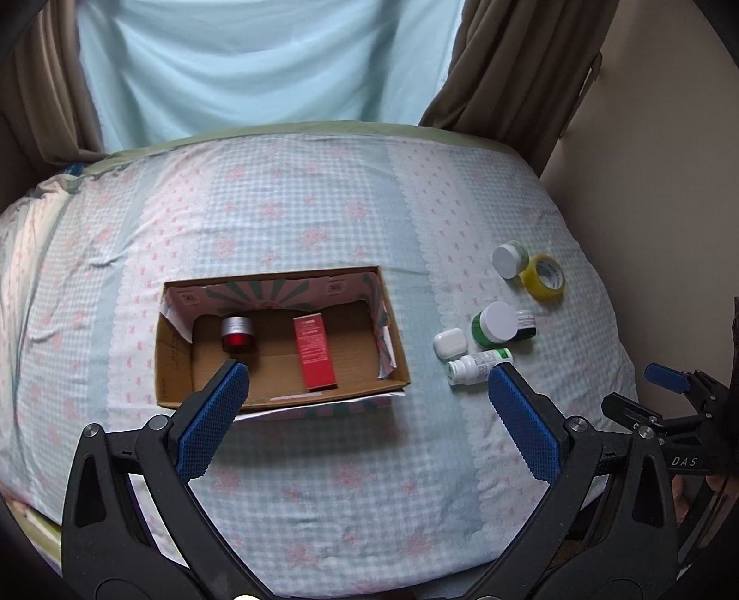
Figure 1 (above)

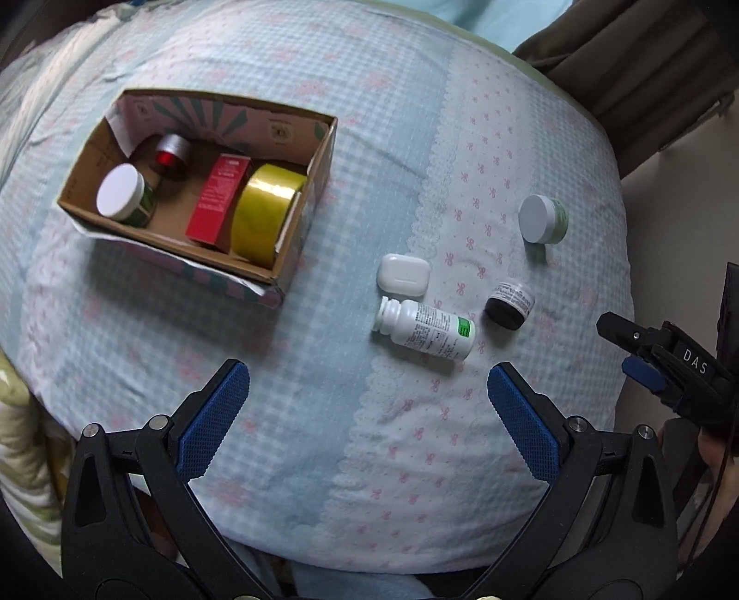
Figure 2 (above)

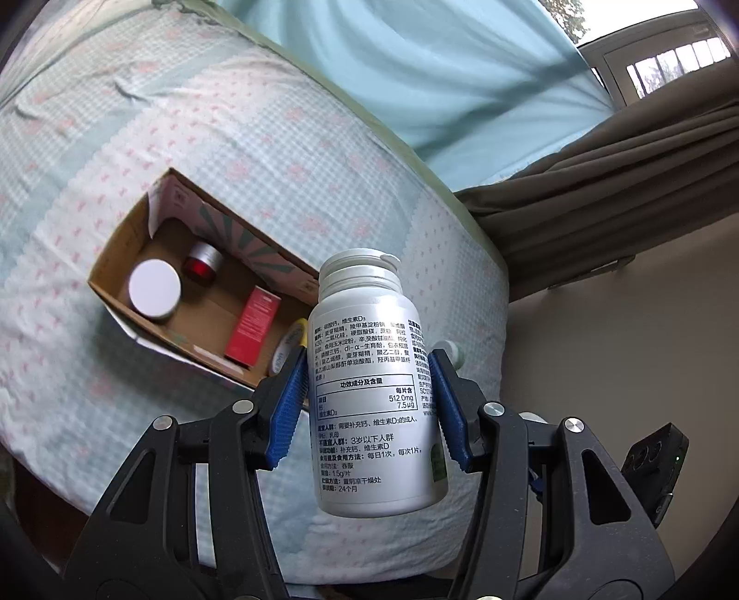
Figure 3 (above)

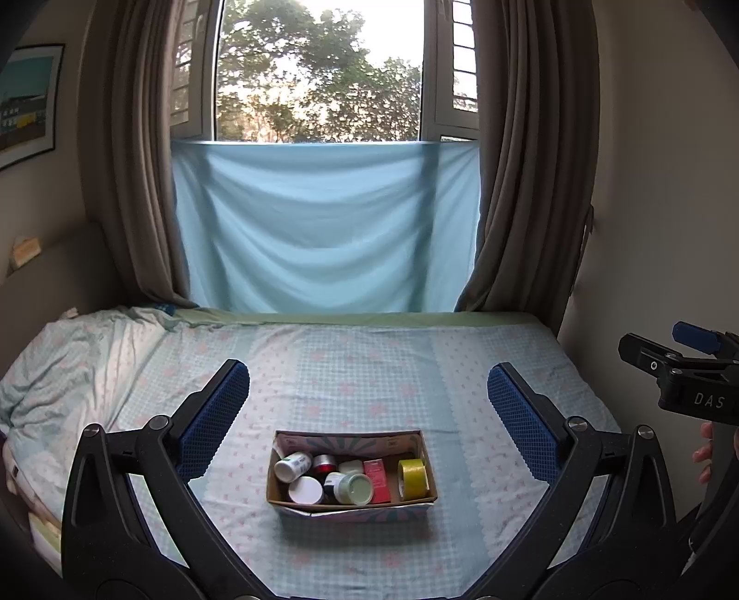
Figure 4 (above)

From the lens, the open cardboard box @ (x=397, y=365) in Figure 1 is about 33 cm away.
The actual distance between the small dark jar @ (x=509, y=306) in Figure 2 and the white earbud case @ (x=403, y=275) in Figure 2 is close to 12 cm.
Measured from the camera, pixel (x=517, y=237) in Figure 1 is 59 cm away.
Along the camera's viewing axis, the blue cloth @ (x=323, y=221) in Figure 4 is 106 cm out.
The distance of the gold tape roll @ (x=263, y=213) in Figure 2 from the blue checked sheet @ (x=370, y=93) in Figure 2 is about 27 cm.
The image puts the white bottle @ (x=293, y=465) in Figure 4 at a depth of 45 cm.
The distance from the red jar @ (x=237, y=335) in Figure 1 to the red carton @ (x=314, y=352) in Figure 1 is 11 cm.
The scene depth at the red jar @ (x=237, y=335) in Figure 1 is 35 cm.
